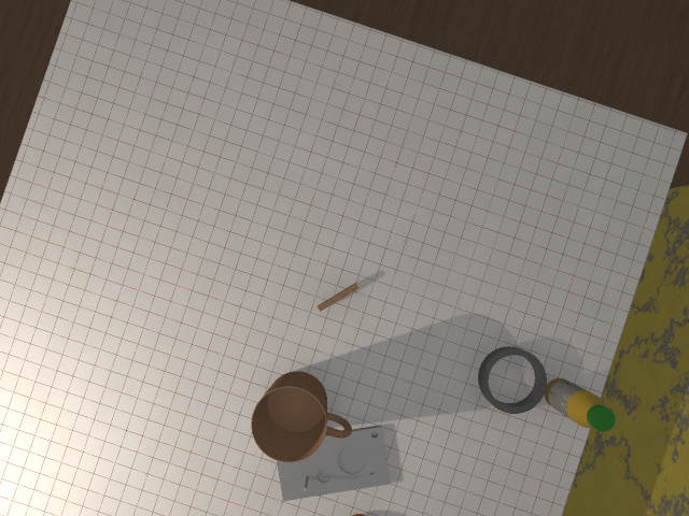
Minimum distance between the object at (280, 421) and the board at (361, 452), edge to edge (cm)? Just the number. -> 0.9
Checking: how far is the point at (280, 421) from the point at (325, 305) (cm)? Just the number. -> 18.7
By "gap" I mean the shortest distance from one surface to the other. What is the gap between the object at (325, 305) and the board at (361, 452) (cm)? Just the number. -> 18.3
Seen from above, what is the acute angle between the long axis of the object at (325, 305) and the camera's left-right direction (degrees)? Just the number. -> 31
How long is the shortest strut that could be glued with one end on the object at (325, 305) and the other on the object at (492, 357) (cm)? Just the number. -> 21.6
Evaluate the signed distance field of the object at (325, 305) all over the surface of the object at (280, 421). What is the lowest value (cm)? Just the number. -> 9.5
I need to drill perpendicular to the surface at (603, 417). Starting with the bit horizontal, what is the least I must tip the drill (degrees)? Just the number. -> 90
